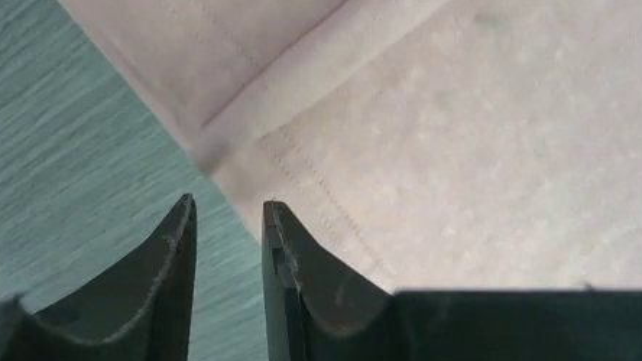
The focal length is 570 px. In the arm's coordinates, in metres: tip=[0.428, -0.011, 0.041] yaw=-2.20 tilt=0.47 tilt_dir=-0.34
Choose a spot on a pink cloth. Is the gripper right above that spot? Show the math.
Pink cloth: at (409, 12)
Where the gripper would land: (245, 164)
Offset right in the image: about 0.043 m
Offset up in the image: about 0.048 m
Image right, in the arm's axes = (cos(yaw), sin(yaw)) = (cos(-2.20), sin(-2.20)) = (-0.589, -0.808)
Image up, in the arm's axes = (-sin(yaw), cos(yaw)) = (0.808, -0.589)
Move = offset right * image right + offset up * image up = 0.043 * (-0.589, -0.808) + 0.048 * (0.808, -0.589) = (0.013, -0.063) m
New position = tip + move = (0.428, -0.011) + (0.013, -0.063) = (0.441, -0.074) m
Distance to move = sqrt(0.013^2 + (-0.063)^2) = 0.064 m
Lined up (within 0.02 m)? 0.064 >= 0.02, so no
